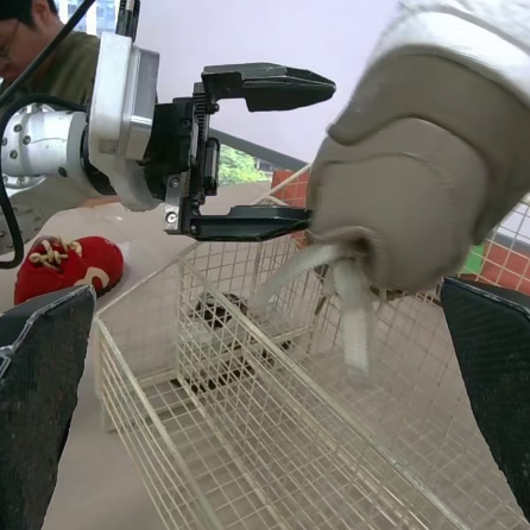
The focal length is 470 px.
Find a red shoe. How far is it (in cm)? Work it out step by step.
Location: (56, 265)
Opposite edges: (17, 271), (123, 262)
Span in pixels = √((123 - 17)² + (271 - 262)²) = 106 px
Physical span ≈ 10.7 cm
Depth = focal length · physical span / span in pixels = 470 · 10.7 / 106 = 47.4 cm
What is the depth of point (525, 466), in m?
0.072
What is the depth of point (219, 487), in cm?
30.0
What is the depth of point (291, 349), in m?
0.415
